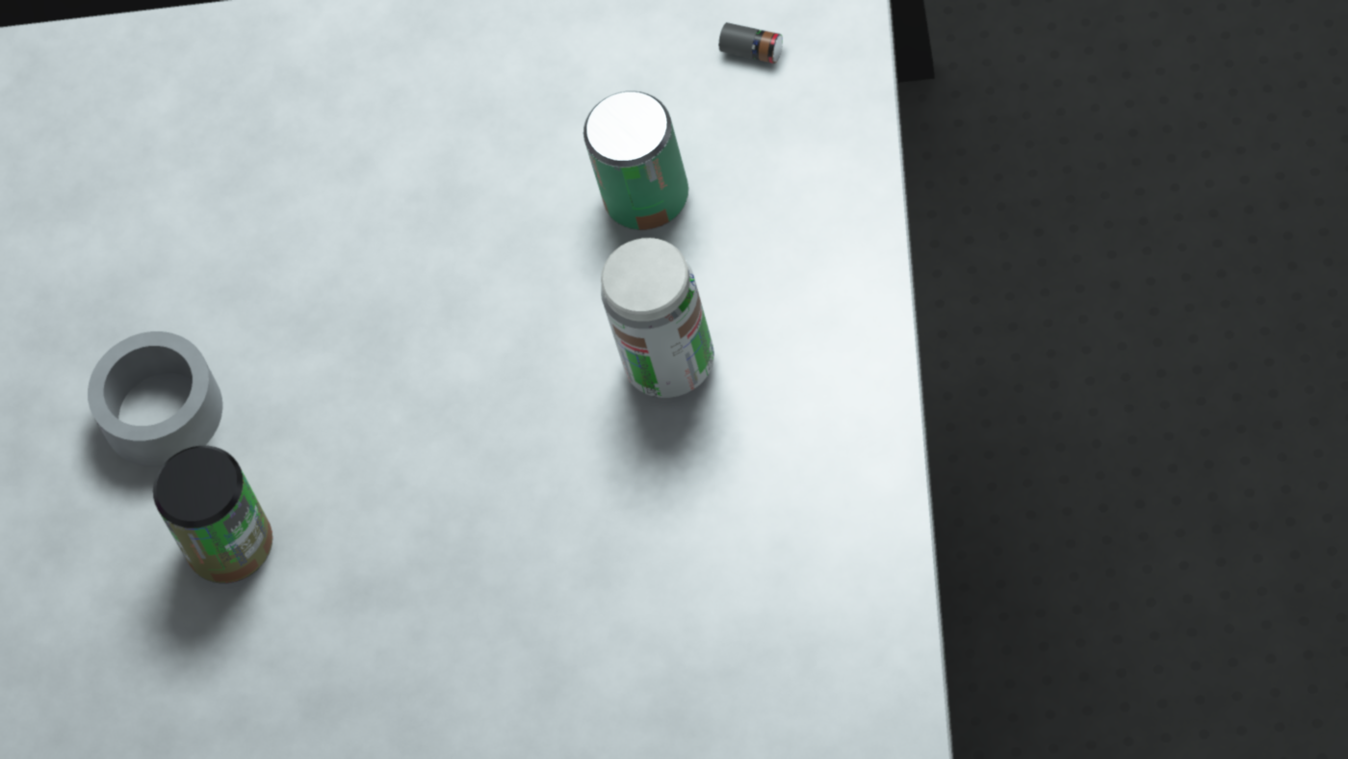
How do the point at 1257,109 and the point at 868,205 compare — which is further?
the point at 1257,109

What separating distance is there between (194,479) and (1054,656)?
102.4 cm

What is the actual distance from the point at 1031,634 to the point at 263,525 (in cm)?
93.6

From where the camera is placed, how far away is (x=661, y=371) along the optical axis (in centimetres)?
311.5

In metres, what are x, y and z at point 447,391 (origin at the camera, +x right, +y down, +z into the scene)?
(-0.189, 0.010, 3.194)

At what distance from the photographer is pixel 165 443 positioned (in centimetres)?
316.6

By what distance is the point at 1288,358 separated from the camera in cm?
384.7

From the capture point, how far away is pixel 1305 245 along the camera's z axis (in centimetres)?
390.7

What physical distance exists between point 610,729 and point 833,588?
21.1cm

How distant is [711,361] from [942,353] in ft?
2.591

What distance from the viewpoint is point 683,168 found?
10.564ft

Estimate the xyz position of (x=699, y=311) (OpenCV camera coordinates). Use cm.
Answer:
(2.1, -5.5, 309.1)

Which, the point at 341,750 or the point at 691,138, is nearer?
the point at 341,750

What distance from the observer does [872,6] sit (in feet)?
10.884

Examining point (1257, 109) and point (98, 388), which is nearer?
point (98, 388)

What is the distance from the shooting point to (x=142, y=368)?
322.8 cm

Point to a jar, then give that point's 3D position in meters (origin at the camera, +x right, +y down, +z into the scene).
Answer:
[657, 318], at (-0.013, -0.049, 3.047)

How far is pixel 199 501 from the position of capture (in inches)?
120.08
